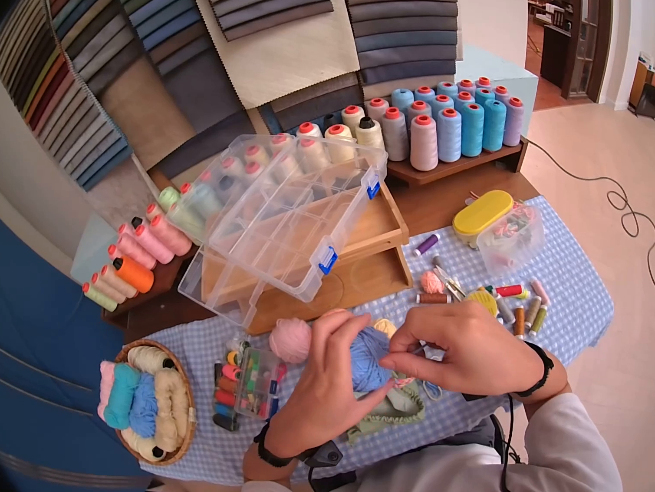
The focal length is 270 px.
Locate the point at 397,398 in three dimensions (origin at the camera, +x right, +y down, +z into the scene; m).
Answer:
(0.089, 0.199, 0.299)

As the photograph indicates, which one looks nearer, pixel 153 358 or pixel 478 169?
pixel 153 358

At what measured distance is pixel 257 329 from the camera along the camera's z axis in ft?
1.612

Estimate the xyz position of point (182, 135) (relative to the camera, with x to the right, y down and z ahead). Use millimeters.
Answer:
(-284, -211, 431)

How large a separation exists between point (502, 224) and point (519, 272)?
0.098 metres

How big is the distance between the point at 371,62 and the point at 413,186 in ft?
0.959

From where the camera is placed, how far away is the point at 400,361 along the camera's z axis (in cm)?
19.3

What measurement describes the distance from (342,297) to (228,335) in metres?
0.254

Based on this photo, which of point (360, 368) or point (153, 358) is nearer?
point (360, 368)

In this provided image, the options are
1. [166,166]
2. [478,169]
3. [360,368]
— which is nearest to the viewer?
[360,368]

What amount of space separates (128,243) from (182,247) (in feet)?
0.456

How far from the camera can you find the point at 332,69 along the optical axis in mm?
399

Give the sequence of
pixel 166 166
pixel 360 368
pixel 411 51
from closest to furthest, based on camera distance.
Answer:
pixel 360 368, pixel 411 51, pixel 166 166

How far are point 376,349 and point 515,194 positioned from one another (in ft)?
1.662

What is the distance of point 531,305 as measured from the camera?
36.6 centimetres

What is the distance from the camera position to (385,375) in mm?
230

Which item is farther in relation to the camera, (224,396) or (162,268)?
(162,268)

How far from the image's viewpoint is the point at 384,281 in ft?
1.554

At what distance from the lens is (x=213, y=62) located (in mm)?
325

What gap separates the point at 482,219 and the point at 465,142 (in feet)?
0.509

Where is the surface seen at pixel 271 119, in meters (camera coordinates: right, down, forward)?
(-0.117, -0.255, 0.491)

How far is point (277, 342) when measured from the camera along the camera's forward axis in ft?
1.321

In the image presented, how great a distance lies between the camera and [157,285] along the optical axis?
51.6 centimetres
